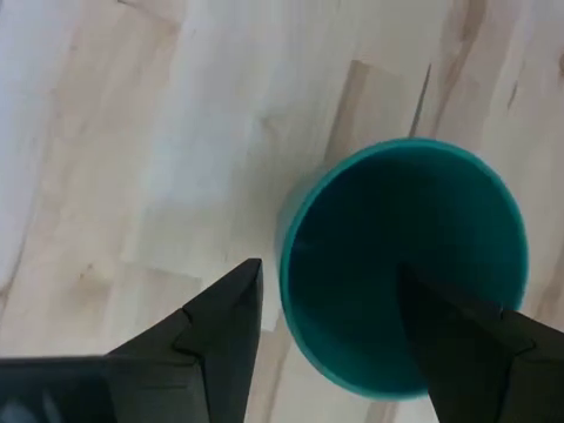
Prompt: What's the depth of point [76, 163] in this frame in centimetres? Number only.
Response: 19.1

Prompt: depth from camera for point [407, 316]
Use centimetres. Number only.
Response: 9.8

Prompt: Need depth of point [26, 347] from the camera. Use centimetres. Number only.
Response: 19.7

Prompt: What is the depth value of point [334, 153] in centimetres? Number only.
Response: 20.6

